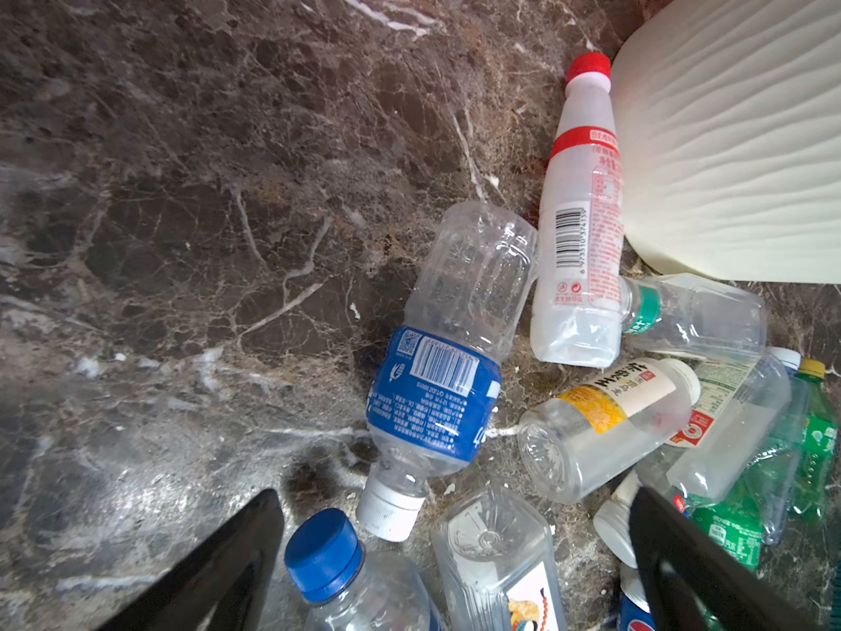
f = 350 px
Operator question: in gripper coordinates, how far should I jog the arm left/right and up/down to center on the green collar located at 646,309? Right: 5.5 inches, down: 1.2 inches.
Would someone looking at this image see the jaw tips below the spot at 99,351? Yes.
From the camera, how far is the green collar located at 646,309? About 10.1 inches.
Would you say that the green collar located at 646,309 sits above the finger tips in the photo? Yes.
